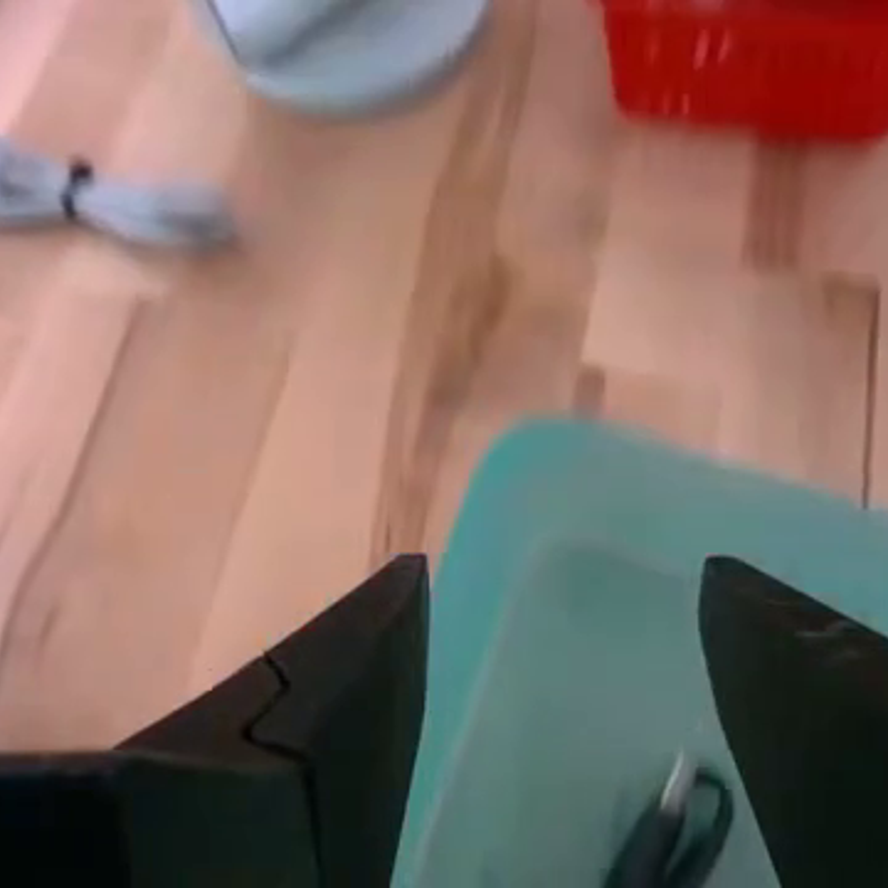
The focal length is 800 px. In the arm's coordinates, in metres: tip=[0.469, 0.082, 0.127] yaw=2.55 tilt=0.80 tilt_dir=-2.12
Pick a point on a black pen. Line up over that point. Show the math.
Black pen: at (659, 827)
Going straight down, the gripper lands at: (557, 707)
Error right in the image ~ 0.025 m
Error up in the image ~ -0.028 m
Image right, in the arm's axes = (cos(yaw), sin(yaw)) = (cos(2.55), sin(2.55)) = (-0.830, 0.558)
Image up, in the arm's axes = (-sin(yaw), cos(yaw)) = (-0.558, -0.830)
Move = error right * image right + error up * image up = 0.025 * (-0.830, 0.558) + (-0.028) * (-0.558, -0.830) = (-0.005, 0.037) m
New position = tip + move = (0.469, 0.082) + (-0.005, 0.037) = (0.464, 0.119) m
Length of the move = sqrt((-0.005)**2 + 0.037**2) = 0.037 m
Lined up before the move (within 0.02 m)? 0.037 >= 0.02, so no
